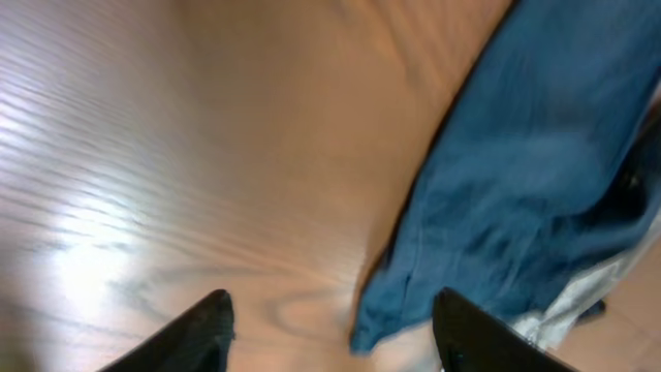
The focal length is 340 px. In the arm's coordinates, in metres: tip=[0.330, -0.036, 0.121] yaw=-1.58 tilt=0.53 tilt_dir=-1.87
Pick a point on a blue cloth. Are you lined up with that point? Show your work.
Blue cloth: at (533, 203)
Going straight down, the gripper lands at: (218, 130)
Offset right in the picture ≈ 0.341 m
Offset up in the picture ≈ -0.161 m
Picture right, in the arm's axes = (cos(yaw), sin(yaw)) = (cos(-1.58), sin(-1.58)) = (-0.009, -1.000)
Picture up, in the arm's axes = (-sin(yaw), cos(yaw)) = (1.000, -0.009)
Move = offset right × picture right + offset up × picture up = 0.341 × (-0.009, -1.000) + (-0.161) × (1.000, -0.009) = (-0.164, -0.340) m
Target = tip + move = (0.330, -0.036) + (-0.164, -0.340) = (0.166, -0.376) m
Distance to move = √((-0.164)² + (-0.340)²) = 0.377 m
Lined up (within 0.02 m)? 0.377 ≥ 0.02, so no
